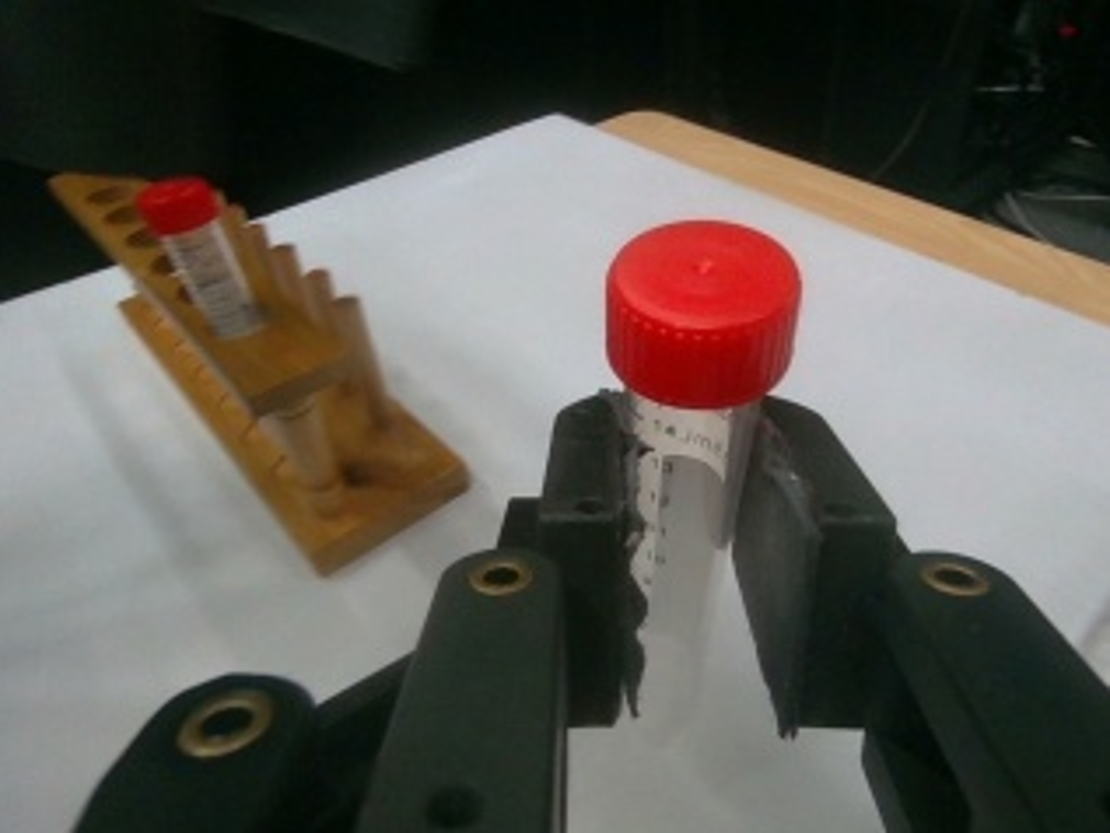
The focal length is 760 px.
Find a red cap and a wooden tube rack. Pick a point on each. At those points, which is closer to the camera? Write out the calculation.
Red cap: at (705, 278), depth ≈ 7.0 cm
Wooden tube rack: at (285, 407), depth ≈ 23.2 cm
Depths: 7.0 < 23.2
Answer: red cap
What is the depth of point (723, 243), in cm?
7.3
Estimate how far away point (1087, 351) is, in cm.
35.2
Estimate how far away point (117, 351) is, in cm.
40.3
